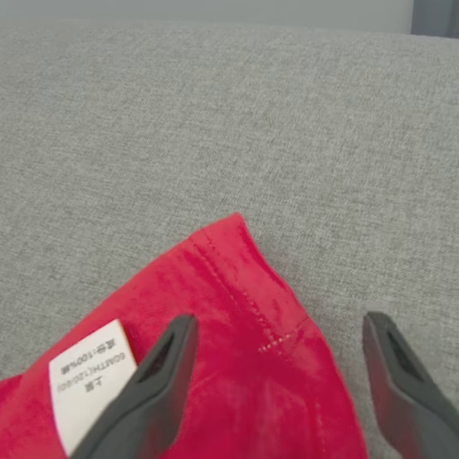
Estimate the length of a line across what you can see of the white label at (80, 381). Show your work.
Real size ~ 3.2 cm
Edge pixels: (54, 415), (123, 328)
Size in the image = sqrt((123 - 54)**2 + (415 - 328)**2) = 111 px
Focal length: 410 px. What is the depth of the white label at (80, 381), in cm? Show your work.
Depth = focal length * real size / size in the image = 410 * 3.2 / 111 = 11.8 cm
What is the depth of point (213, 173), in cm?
16.8
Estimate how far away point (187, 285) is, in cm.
13.3
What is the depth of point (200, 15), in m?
0.51
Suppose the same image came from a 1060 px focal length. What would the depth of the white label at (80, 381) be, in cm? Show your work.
Depth = focal length * real size / size in the image = 1060 * 3.2 / 111 = 30.6 cm
